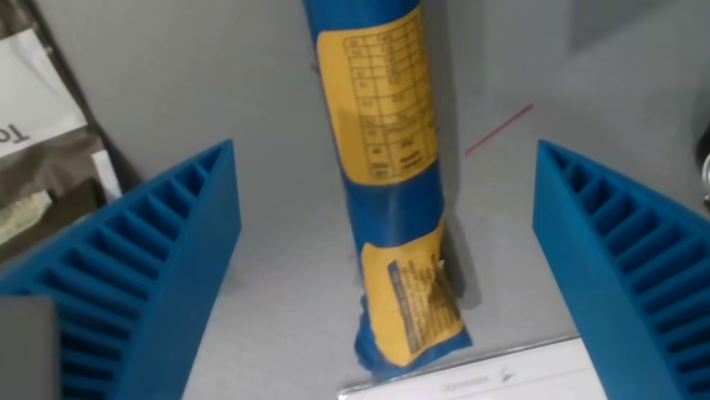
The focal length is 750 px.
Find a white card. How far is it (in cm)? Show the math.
Position in the image: (34, 109)
Edges: (0, 41), (37, 141)
Size in the image = √((37 - 0)² + (141 - 41)²) = 107 px
Physical size ≈ 3.5 cm
Depth = focal length · physical size / size in the image = 750 · 3.5 / 107 = 24.5 cm
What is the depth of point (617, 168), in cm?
26.5
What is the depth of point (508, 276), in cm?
28.0
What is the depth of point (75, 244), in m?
0.11
